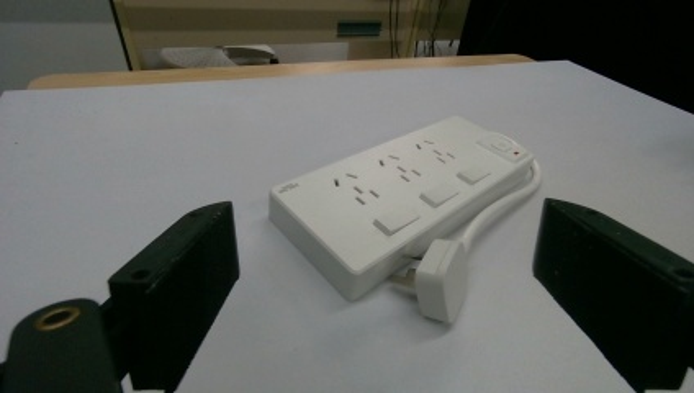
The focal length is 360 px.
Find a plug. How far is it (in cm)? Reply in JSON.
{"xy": [442, 271], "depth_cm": 18.1}
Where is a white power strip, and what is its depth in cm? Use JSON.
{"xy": [362, 213], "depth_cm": 22.2}
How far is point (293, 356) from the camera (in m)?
0.173
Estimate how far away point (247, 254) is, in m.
0.219
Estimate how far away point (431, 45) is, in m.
1.809
